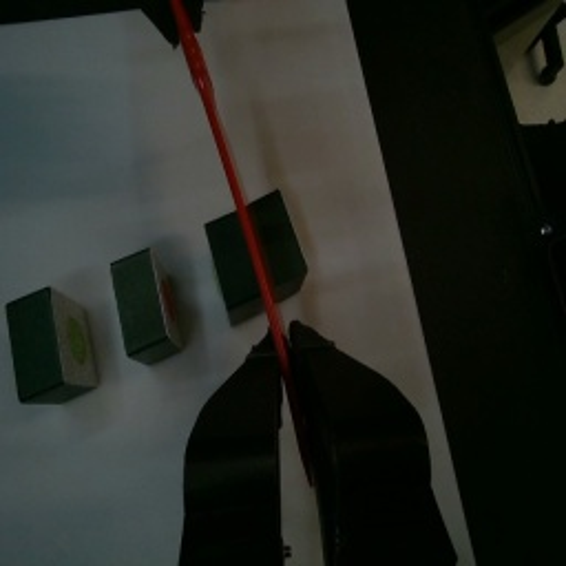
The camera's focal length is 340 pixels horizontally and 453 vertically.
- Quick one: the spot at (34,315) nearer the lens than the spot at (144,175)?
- yep
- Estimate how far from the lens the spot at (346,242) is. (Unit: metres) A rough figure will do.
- About 0.20 metres from the camera.
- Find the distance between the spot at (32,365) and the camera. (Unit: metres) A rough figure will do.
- Close to 0.14 metres.
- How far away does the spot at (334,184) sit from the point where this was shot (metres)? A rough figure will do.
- It's about 0.21 metres away.
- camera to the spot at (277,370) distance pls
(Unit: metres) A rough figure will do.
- 0.10 metres.
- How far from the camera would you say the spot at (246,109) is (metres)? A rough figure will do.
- 0.22 metres from the camera.
